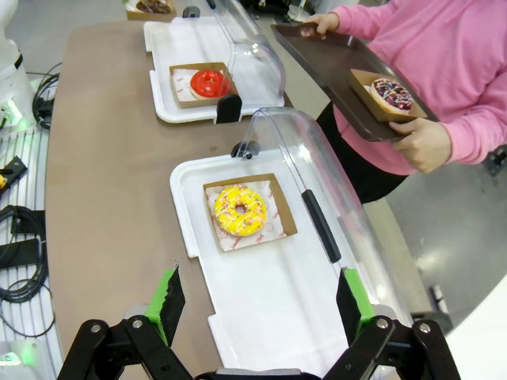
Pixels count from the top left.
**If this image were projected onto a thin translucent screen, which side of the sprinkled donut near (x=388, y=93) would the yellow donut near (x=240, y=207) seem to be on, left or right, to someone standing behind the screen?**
Right.

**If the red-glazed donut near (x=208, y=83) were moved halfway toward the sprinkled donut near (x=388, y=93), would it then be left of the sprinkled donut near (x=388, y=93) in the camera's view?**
Yes.

